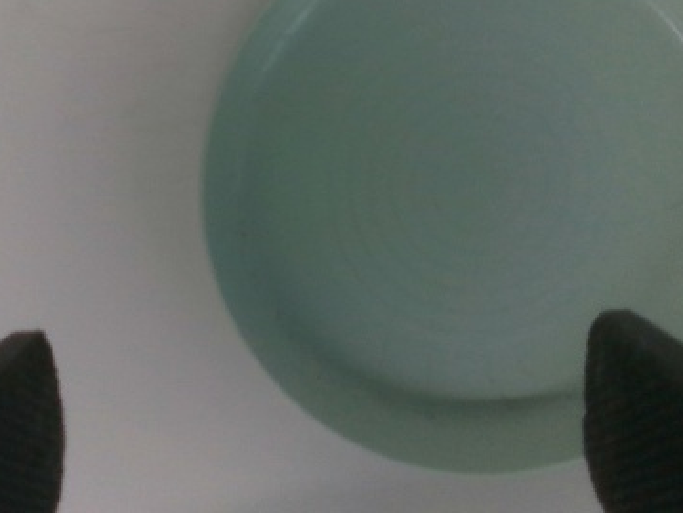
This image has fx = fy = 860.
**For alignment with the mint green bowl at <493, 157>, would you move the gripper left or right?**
Right

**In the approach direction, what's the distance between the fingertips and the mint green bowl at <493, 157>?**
171 millimetres

